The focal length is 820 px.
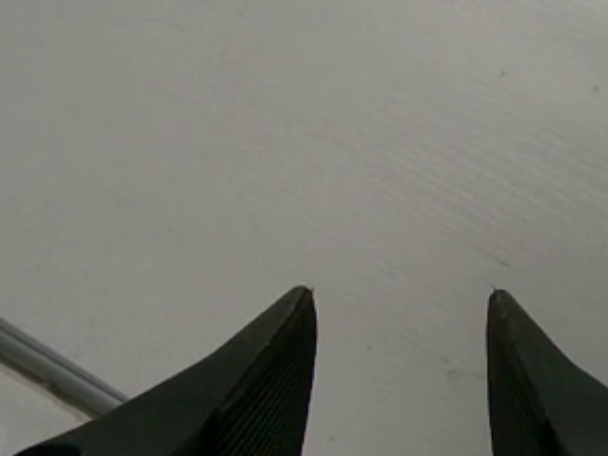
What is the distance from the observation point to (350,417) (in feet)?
1.236

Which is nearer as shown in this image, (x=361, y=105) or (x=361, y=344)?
(x=361, y=105)

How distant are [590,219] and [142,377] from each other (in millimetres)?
231

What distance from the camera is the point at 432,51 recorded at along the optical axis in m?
0.328

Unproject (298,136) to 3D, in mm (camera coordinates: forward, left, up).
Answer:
(359, 1, 40)

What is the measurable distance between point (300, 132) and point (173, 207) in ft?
0.243

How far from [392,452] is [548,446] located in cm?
30.6

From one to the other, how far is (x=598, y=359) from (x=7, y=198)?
0.294 meters

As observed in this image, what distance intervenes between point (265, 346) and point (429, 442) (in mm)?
269

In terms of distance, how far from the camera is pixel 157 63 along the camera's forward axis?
14.94 inches

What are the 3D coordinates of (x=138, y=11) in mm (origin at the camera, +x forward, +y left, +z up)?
(378, 72, 97)

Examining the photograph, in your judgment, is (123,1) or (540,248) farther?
(123,1)

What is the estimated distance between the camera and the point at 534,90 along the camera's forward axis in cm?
31.4

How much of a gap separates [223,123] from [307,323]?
9.50 inches

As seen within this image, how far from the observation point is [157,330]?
409mm

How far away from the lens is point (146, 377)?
1.369ft

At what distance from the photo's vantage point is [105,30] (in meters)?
0.386

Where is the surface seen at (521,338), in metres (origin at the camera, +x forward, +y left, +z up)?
(0.114, -0.031, -0.016)

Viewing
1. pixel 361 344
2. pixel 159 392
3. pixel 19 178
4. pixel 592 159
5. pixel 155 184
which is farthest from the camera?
pixel 19 178

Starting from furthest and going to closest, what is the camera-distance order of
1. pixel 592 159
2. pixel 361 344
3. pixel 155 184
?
pixel 155 184 > pixel 361 344 > pixel 592 159

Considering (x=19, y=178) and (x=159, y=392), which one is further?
(x=19, y=178)

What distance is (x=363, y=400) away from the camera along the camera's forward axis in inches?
14.67

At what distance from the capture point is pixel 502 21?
314mm
